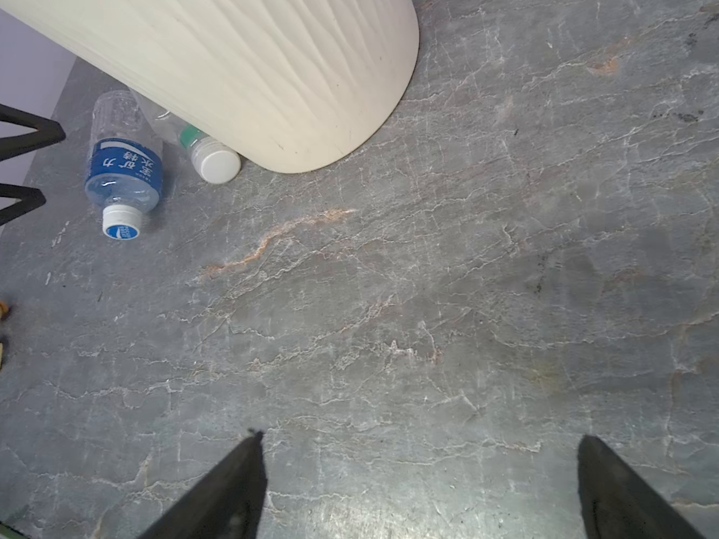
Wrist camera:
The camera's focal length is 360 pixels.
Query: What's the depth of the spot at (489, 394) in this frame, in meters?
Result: 0.225
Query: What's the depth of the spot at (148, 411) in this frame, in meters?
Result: 0.375
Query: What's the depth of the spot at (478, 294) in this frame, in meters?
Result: 0.243
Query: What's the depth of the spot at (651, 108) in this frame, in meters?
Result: 0.211
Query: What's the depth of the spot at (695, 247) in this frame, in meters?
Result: 0.184
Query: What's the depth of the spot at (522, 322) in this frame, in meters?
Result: 0.225
